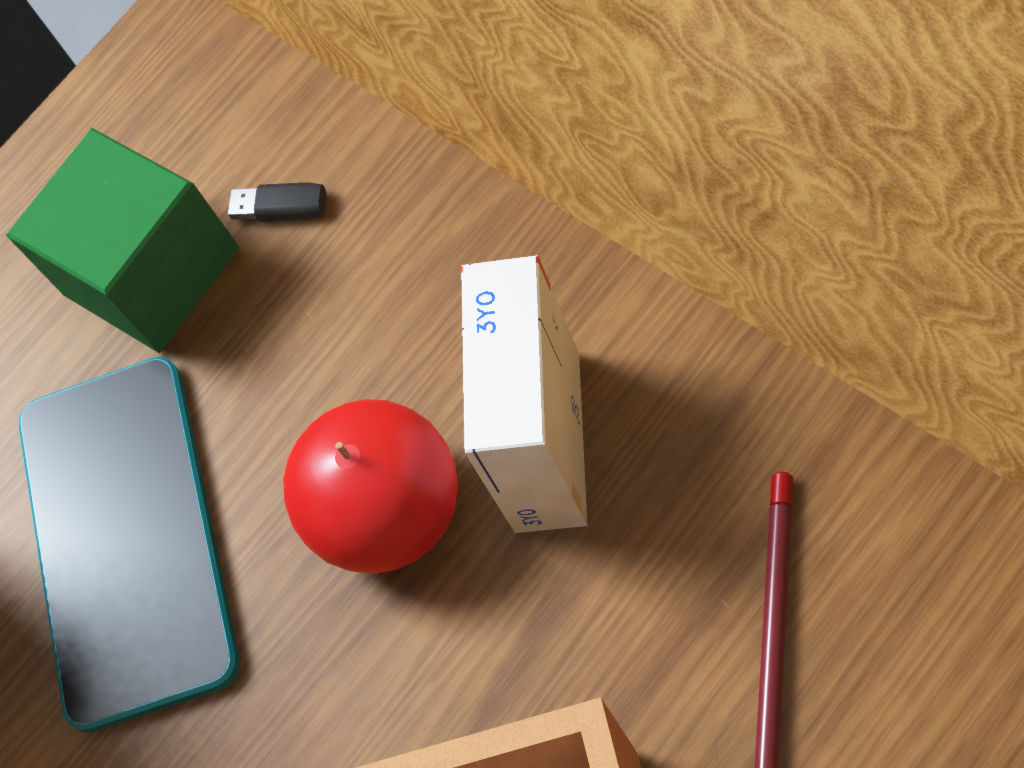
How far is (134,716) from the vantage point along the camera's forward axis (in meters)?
0.653

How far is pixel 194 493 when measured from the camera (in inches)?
26.81

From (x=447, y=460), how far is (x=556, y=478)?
4.7 centimetres

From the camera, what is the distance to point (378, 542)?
61.9 centimetres

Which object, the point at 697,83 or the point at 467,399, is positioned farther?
the point at 467,399

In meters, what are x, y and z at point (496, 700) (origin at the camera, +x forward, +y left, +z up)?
(0.631, 0.005, -0.112)

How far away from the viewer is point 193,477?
684 mm

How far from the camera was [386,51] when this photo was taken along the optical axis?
27.30 inches

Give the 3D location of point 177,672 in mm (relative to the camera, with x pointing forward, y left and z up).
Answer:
(652, 122, -106)

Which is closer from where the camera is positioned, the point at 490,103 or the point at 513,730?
the point at 513,730

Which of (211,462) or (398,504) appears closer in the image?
(398,504)

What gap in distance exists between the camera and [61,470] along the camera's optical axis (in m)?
0.698

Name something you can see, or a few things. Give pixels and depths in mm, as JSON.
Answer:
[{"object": "phone", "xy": [126, 547], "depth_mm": 678}, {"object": "USB stick", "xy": [278, 202], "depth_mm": 727}]

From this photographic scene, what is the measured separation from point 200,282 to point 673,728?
26.4cm

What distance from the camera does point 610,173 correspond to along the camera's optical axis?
638mm

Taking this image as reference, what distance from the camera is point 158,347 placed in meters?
0.716

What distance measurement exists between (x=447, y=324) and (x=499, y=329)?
100mm

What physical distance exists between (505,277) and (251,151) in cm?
19.1
